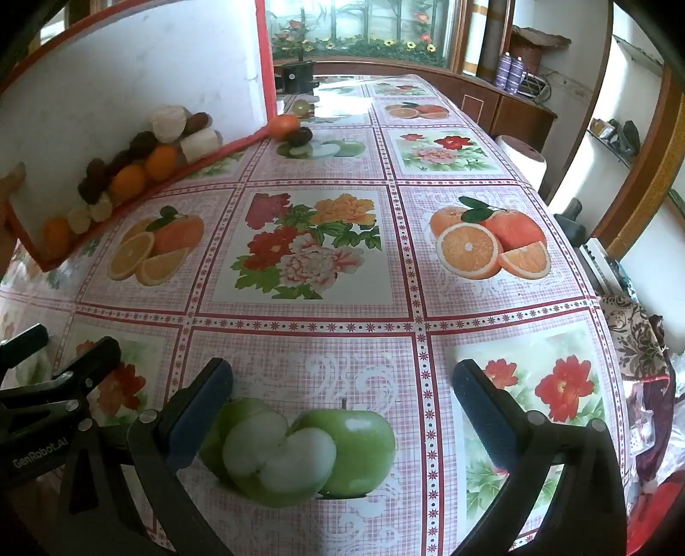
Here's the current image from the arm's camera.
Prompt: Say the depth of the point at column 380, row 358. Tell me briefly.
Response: The point at column 380, row 358 sits 0.118 m from the camera.

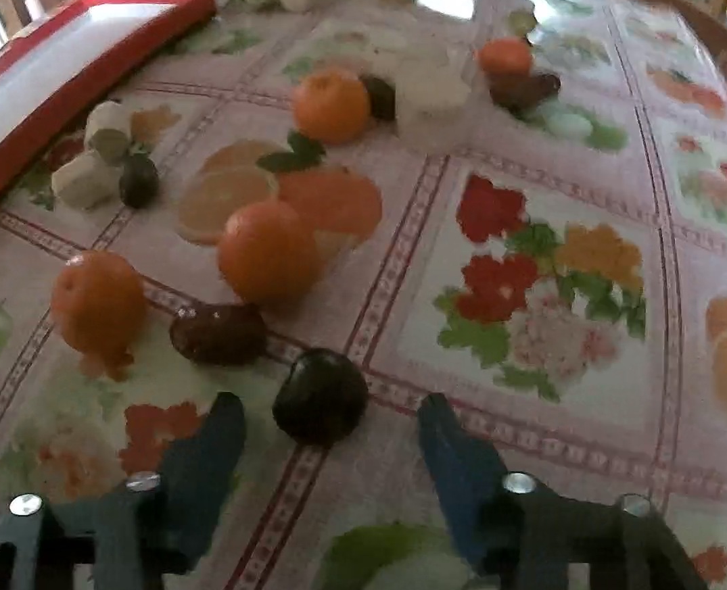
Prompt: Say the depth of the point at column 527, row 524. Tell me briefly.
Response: The point at column 527, row 524 sits 0.064 m from the camera.

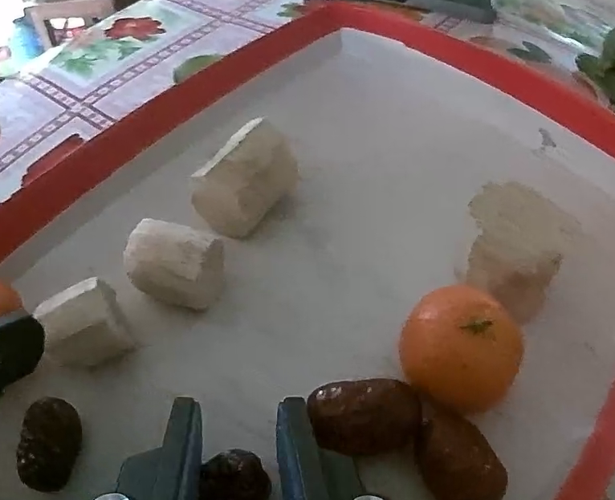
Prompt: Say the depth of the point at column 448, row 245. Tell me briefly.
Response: The point at column 448, row 245 sits 0.176 m from the camera.

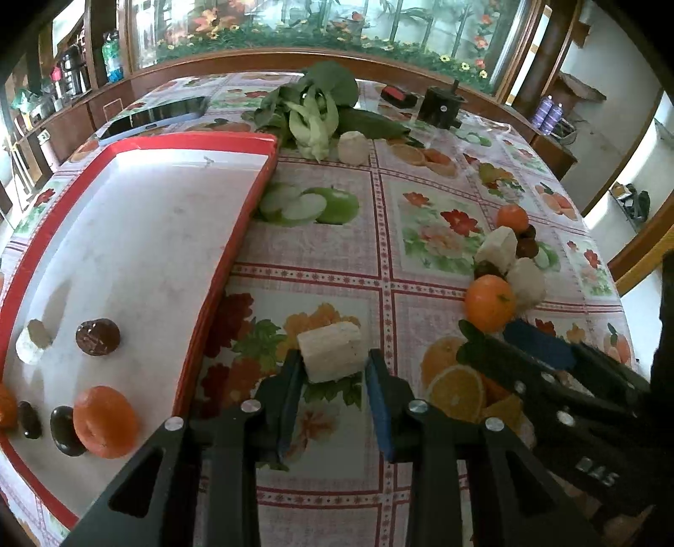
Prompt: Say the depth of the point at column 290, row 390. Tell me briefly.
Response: The point at column 290, row 390 sits 0.089 m from the camera.

